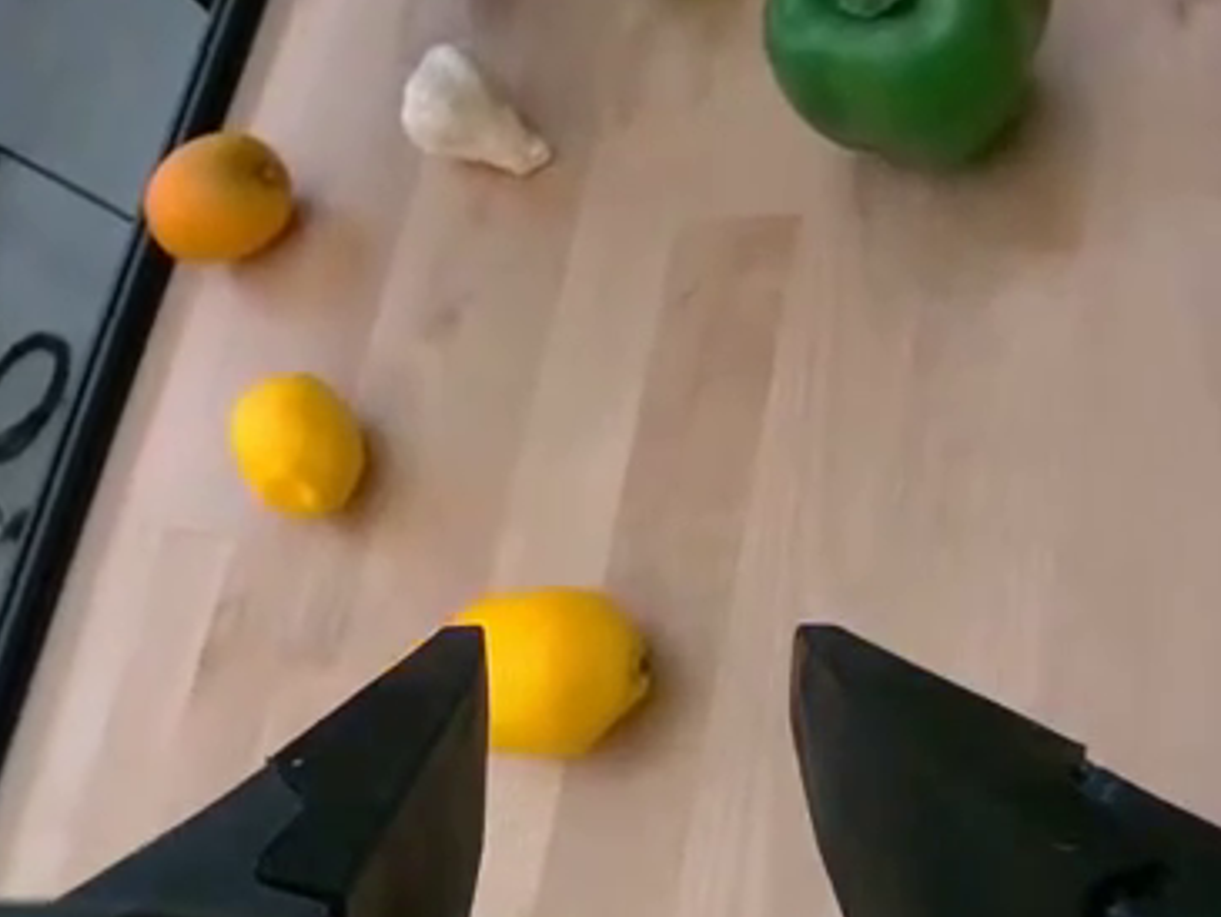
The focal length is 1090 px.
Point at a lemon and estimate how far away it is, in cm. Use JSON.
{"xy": [289, 426], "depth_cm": 42.1}
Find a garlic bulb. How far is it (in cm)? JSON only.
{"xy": [459, 122], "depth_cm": 44.9}
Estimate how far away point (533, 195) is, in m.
0.46
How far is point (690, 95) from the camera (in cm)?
42.9
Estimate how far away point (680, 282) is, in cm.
40.0
